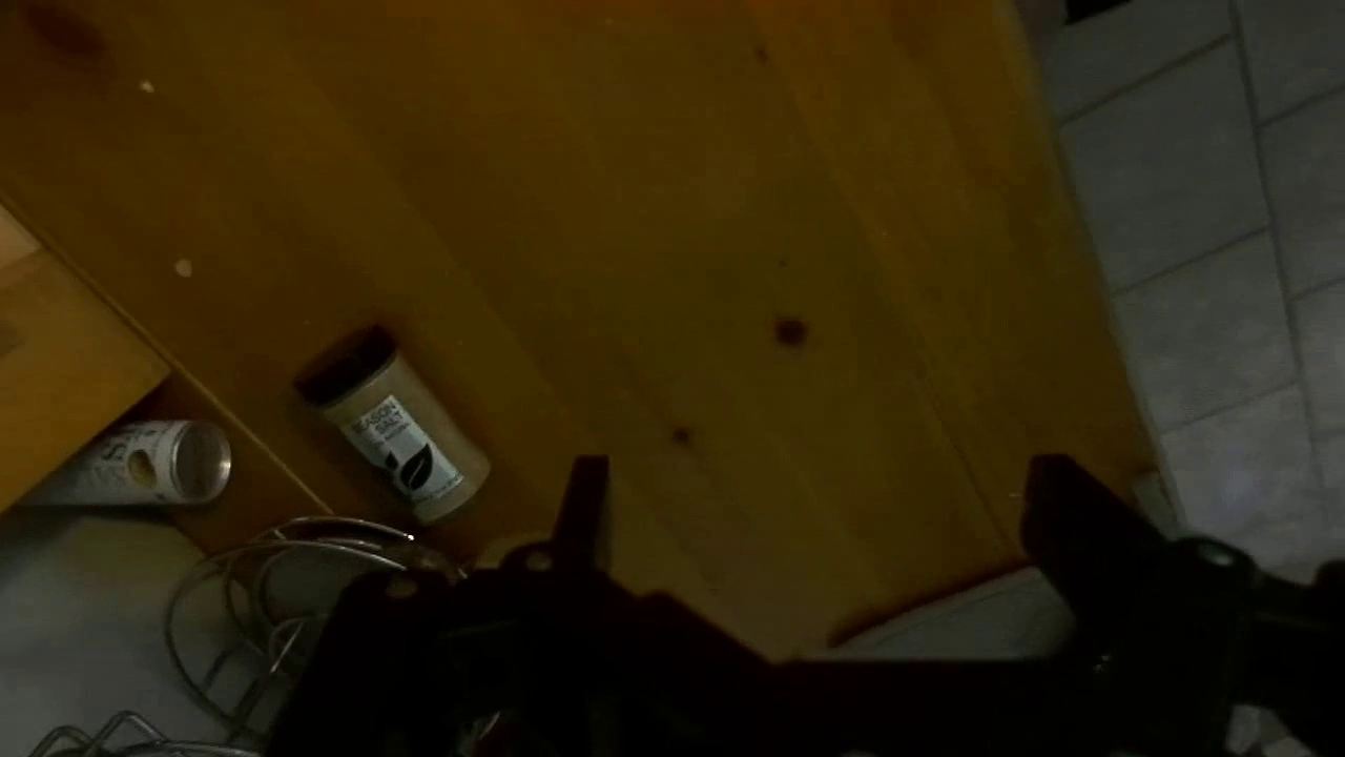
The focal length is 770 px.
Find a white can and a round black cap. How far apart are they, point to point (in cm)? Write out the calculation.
White can: pixel (161, 461), depth ≈ 35.4 cm
Round black cap: pixel (361, 353), depth ≈ 33.4 cm
Difference in the image plane ≈ 11.1 cm
Depth difference = 35.4 − 33.4 = 2.0 cm
Total distance = √(difference in the image plane² + depth difference²) = √(11.1² + 2.0²) = 11.3 cm
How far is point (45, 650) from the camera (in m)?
0.37
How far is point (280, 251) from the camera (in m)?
0.34
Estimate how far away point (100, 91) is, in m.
0.31
